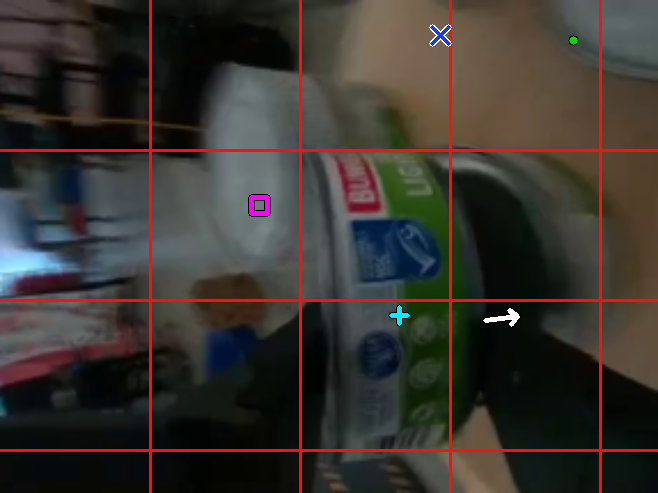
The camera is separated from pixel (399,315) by 9 centimeters.
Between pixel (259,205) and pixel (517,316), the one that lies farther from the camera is pixel (259,205).
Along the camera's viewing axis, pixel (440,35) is 17 centimeters out.
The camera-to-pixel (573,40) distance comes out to 10 centimeters.
